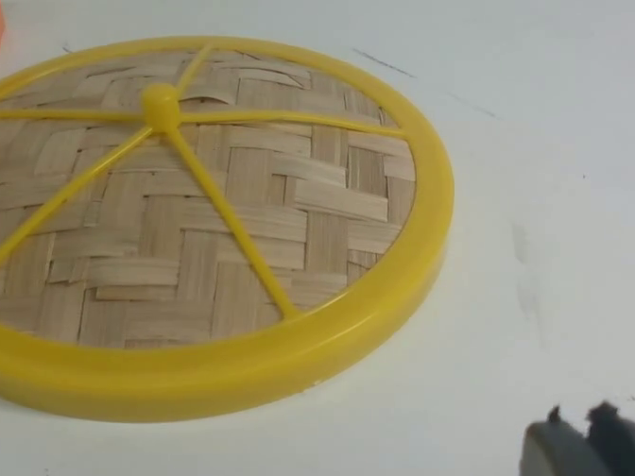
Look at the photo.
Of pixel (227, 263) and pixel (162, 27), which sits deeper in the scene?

pixel (162, 27)

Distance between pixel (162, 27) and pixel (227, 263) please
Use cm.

22.9

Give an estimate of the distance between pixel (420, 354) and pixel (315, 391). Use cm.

3.9

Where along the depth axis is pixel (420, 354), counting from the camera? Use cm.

29.2

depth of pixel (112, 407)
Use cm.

26.4

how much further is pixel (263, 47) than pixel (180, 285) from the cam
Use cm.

13.2

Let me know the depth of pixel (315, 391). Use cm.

28.0

